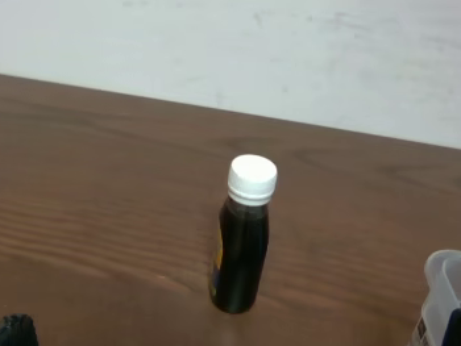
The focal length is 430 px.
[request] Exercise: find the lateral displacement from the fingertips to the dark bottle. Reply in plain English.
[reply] The TCP must translate sideways to align with the dark bottle, by 0.7 cm right.
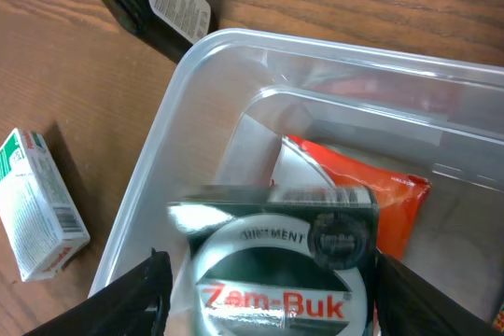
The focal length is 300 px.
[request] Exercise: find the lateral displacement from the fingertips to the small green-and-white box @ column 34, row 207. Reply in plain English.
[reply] The TCP must translate sideways to align with the small green-and-white box @ column 34, row 207, by 18.1 cm left.
